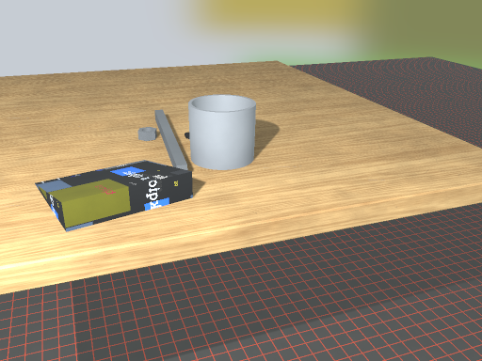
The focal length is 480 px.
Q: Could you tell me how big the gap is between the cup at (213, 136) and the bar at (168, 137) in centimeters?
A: 1.4
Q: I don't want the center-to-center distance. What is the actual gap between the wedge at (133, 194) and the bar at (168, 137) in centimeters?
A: 1.0
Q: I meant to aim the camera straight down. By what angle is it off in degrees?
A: 66
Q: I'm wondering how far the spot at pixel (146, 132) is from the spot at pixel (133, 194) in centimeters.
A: 23.3
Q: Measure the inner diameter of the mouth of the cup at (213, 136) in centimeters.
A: 8.1
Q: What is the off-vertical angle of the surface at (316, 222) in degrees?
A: 0
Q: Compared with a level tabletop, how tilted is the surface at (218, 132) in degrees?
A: 89
